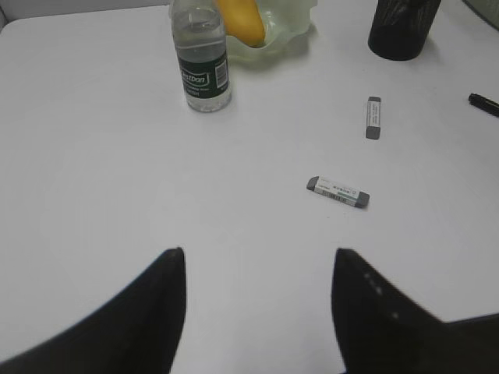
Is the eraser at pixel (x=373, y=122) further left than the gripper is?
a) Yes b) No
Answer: b
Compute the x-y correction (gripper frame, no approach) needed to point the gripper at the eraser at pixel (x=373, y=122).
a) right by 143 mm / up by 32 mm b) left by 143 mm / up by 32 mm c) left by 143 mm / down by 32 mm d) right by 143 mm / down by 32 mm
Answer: d
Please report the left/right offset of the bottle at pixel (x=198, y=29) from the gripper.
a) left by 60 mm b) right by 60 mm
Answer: a
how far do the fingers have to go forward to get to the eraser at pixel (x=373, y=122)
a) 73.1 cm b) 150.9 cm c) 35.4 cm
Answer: c
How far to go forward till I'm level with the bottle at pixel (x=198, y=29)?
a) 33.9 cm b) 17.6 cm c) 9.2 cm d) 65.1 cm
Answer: a
